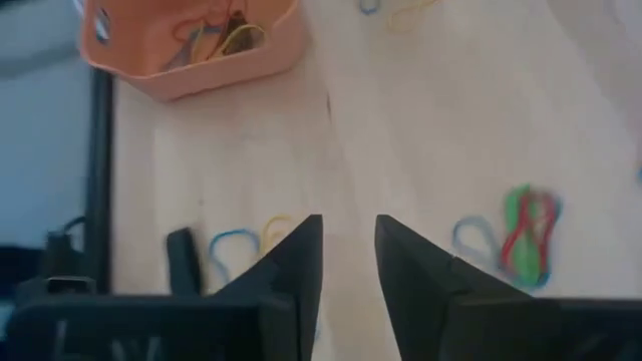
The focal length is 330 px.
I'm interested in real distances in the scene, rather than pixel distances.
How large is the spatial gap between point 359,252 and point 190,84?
231 mm

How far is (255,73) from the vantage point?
1.082ft

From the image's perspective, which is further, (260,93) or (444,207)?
(260,93)

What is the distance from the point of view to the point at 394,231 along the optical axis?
8.9 centimetres

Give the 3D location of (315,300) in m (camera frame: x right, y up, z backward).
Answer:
(-0.001, -0.031, -0.082)

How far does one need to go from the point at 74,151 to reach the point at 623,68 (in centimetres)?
54.3

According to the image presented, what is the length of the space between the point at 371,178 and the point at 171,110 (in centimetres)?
22.7

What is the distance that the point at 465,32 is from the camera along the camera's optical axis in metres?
0.325

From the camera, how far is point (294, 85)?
335mm

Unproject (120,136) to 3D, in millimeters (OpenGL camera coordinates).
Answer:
(-213, 46, -349)

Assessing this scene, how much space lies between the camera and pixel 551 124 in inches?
11.04

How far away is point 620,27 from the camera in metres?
0.300

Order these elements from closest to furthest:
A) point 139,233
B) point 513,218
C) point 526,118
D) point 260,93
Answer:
point 513,218
point 526,118
point 139,233
point 260,93

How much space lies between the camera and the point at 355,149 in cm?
30.1

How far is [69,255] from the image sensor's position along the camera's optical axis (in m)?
0.280

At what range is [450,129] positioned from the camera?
0.293 m

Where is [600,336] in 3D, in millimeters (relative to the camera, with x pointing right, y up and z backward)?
(30, -17, -34)

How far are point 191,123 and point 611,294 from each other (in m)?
0.387

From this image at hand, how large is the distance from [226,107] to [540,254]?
31.1cm

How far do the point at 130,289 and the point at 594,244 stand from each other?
38.4 centimetres

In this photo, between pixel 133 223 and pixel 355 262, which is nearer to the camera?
pixel 355 262

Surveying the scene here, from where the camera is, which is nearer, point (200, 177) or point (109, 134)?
point (200, 177)

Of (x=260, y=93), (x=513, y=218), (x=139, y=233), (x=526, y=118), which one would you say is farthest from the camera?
(x=260, y=93)
